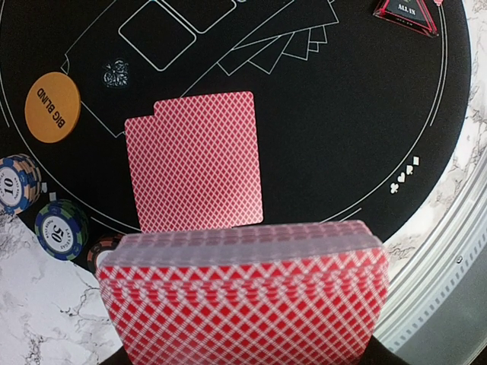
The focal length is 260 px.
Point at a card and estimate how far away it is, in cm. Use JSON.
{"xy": [195, 172], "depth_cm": 16.2}
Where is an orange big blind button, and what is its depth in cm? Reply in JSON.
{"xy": [53, 104], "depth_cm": 13.2}
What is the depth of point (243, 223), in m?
0.17
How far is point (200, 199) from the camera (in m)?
0.17
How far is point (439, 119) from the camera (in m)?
0.18
